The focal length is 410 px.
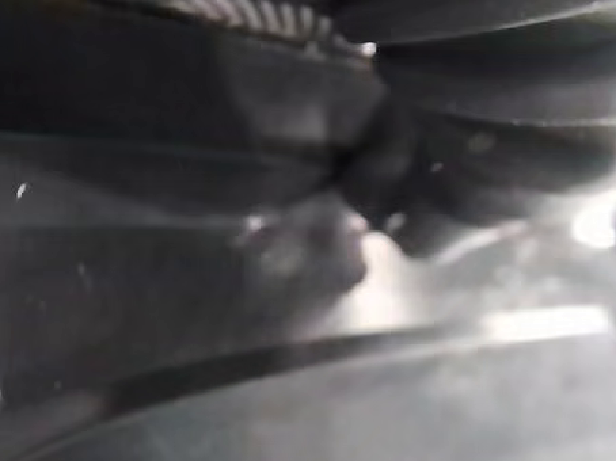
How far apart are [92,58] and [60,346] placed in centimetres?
6.3

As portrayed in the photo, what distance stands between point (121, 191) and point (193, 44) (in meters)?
0.042

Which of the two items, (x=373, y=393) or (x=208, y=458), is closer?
(x=208, y=458)

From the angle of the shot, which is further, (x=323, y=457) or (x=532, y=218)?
(x=323, y=457)

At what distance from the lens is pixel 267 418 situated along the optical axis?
100 mm

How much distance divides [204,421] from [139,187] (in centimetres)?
6.1

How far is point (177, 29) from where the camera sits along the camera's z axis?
0.082 meters

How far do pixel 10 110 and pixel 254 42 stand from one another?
0.186 feet

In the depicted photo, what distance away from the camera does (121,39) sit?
8.2cm

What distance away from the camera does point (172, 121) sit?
0.102 meters

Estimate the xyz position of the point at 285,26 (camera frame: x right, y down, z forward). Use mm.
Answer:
(-4, -38, 79)

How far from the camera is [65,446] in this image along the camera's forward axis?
81mm

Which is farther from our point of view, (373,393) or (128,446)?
(373,393)

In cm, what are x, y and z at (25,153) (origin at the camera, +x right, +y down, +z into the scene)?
(-6.8, -1.8, 9.5)

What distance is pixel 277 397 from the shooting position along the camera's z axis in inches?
4.05

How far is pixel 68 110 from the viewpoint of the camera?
9.3 centimetres

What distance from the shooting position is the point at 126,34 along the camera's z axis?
0.081 metres

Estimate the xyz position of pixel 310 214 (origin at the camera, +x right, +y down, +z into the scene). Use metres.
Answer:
(0.000, -0.005, 0.125)

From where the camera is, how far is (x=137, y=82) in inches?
3.57
